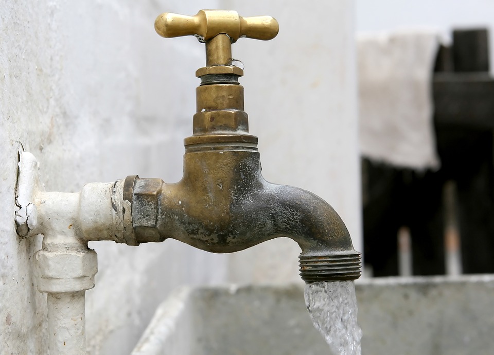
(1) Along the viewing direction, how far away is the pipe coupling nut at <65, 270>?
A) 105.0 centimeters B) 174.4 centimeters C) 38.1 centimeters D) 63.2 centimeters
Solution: C
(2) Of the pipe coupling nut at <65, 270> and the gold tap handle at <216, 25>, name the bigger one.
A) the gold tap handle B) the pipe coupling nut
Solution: A
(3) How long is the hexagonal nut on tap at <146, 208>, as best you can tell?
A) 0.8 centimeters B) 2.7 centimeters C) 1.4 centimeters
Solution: B
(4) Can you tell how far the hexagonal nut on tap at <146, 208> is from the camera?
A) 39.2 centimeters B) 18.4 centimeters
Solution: A
